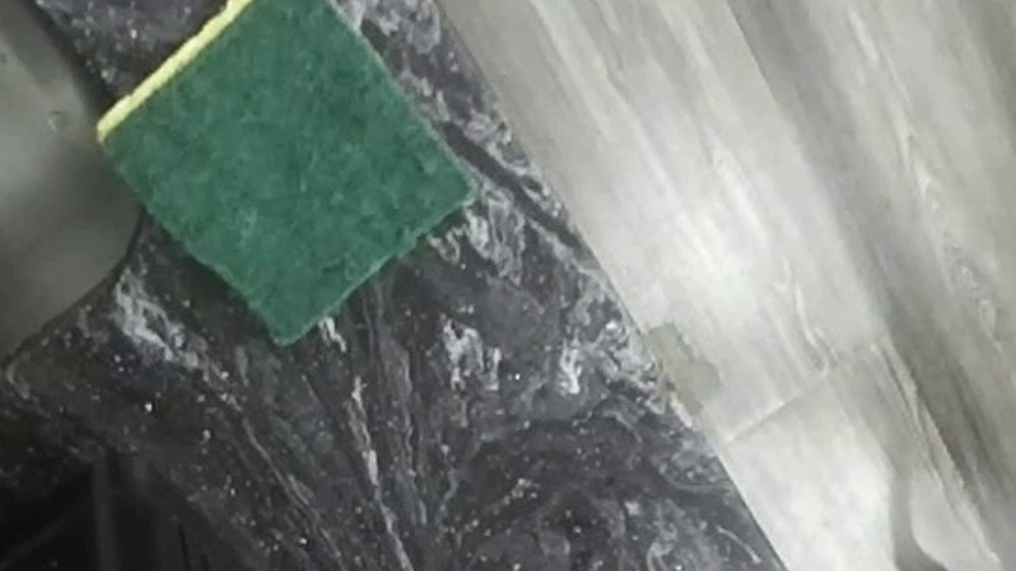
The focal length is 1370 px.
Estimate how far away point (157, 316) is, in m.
0.389
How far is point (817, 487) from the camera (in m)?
1.633
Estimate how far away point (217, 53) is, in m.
0.345
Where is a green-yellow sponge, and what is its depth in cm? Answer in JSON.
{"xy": [294, 152], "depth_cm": 36.1}
